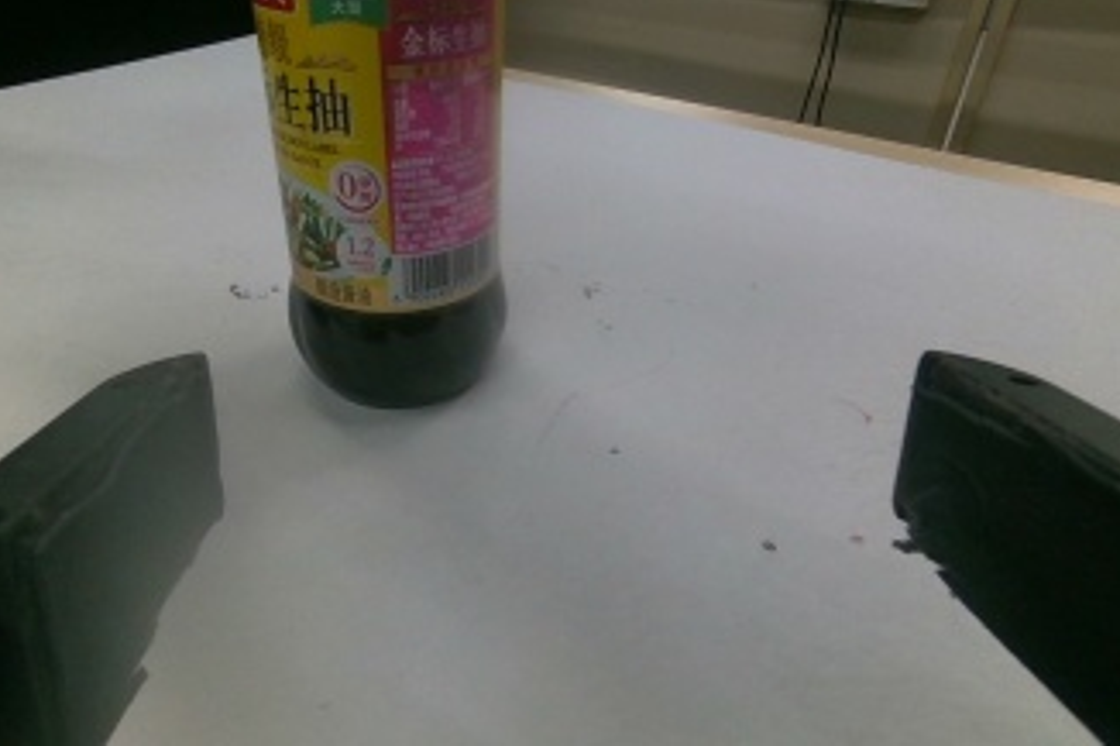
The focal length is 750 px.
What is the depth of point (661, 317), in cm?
26.1
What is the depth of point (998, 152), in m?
1.283
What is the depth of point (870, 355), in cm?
24.1
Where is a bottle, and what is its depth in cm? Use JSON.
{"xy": [389, 163], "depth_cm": 17.6}
